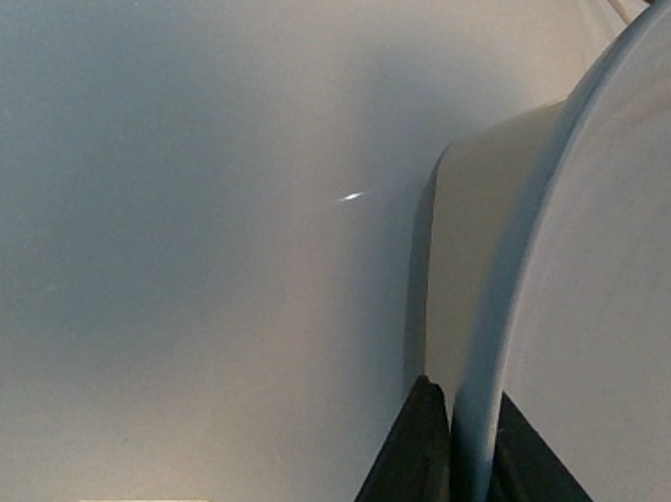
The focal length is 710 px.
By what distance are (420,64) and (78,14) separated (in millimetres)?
218

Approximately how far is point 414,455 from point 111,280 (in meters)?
0.30

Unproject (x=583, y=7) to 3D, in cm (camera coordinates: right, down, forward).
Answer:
(21.1, -20.7, 58.2)

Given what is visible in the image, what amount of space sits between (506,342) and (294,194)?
0.33m

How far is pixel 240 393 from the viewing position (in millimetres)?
376

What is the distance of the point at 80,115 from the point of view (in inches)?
14.28

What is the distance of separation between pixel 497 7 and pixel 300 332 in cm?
30.1

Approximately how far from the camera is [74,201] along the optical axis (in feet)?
1.16

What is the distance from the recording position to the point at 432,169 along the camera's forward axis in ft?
1.53

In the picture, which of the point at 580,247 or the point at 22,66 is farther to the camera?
the point at 22,66

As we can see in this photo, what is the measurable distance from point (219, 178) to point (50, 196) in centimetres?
8.7

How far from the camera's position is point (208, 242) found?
0.38 meters

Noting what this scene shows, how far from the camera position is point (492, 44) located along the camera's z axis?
51.8 centimetres

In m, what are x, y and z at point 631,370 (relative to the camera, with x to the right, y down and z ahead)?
(0.054, 0.022, 0.125)

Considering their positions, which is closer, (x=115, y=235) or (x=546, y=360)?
(x=546, y=360)

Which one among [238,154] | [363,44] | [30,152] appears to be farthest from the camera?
[363,44]

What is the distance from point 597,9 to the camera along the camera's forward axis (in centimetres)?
59.1

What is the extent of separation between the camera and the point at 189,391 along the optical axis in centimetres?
36.3

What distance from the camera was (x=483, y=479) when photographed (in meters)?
0.08

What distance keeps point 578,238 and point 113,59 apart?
1.039ft

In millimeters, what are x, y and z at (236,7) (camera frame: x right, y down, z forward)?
(-58, -143, 419)

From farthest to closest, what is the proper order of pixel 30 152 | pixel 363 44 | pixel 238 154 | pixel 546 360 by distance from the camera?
pixel 363 44
pixel 238 154
pixel 30 152
pixel 546 360
